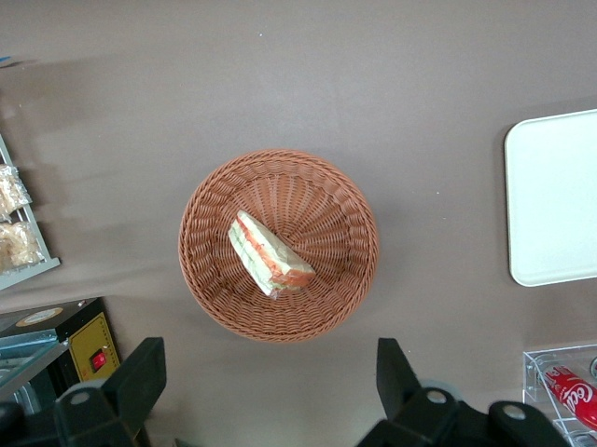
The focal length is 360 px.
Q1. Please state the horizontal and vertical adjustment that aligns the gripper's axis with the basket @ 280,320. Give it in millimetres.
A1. 18 to the left / 161 down

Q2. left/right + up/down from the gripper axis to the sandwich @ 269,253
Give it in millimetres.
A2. 28 to the left / 34 down

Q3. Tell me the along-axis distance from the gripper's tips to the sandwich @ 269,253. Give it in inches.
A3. 12.5

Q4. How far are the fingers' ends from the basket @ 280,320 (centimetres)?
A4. 42.1

